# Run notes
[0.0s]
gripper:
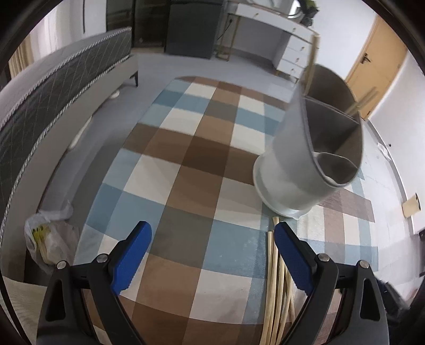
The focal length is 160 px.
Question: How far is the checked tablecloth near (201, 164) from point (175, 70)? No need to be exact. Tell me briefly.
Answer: Roughly 49 in.

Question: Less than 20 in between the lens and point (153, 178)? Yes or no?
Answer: Yes.

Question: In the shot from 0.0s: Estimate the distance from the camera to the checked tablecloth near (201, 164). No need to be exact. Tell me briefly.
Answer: Its depth is about 9 in.

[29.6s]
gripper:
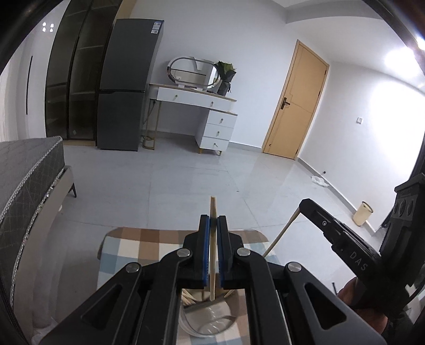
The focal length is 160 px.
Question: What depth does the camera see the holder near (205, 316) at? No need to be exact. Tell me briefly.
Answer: Depth: 9 in.

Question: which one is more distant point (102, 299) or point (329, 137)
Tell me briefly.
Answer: Looks like point (329, 137).

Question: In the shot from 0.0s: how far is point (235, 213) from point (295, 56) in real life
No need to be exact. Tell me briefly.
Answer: It's about 70 in.

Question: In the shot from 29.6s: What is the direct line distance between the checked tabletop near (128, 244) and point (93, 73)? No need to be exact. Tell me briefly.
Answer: That's roughly 64 in.

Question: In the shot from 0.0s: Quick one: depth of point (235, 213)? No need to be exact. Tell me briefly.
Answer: 8 in, roughly.

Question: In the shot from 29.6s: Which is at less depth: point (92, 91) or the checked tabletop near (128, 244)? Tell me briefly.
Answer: Looks like the checked tabletop near (128, 244).

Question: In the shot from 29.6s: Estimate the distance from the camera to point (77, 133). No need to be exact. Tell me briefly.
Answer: Close to 51 in.

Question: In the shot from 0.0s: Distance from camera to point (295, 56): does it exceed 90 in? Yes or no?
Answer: No.

